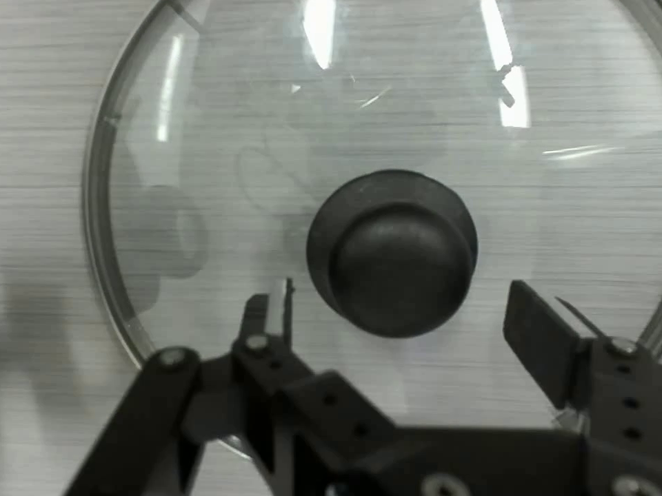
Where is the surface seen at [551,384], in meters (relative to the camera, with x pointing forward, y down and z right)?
(0.141, 0.037, 0.060)

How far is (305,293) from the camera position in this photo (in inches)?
8.91

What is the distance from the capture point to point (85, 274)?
225 millimetres

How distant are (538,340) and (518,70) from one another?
0.107 m

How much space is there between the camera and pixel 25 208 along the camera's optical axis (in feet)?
0.712

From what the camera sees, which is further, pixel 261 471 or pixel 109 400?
pixel 109 400

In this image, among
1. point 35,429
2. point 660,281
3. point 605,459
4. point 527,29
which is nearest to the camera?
point 605,459

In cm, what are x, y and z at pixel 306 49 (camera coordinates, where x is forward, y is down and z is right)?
(19.7, -7.7, -1.0)

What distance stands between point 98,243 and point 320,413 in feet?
0.524

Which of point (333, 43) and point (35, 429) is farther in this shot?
point (35, 429)

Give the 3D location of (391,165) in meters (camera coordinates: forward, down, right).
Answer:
(0.209, -0.034, 0.025)

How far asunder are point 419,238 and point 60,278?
0.166 metres

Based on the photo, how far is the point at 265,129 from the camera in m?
0.206

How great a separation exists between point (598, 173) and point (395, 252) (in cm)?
10.2

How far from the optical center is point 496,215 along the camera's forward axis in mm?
215

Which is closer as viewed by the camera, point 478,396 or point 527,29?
point 527,29

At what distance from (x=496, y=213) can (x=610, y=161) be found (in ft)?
0.155

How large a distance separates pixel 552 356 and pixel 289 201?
0.387ft

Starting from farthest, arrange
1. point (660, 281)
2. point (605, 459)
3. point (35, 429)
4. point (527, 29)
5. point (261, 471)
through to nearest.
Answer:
point (35, 429) → point (660, 281) → point (527, 29) → point (261, 471) → point (605, 459)

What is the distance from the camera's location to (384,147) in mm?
207

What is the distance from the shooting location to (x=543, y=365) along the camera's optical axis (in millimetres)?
145

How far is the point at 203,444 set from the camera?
11.2 centimetres

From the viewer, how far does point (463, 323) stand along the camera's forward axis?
0.753ft
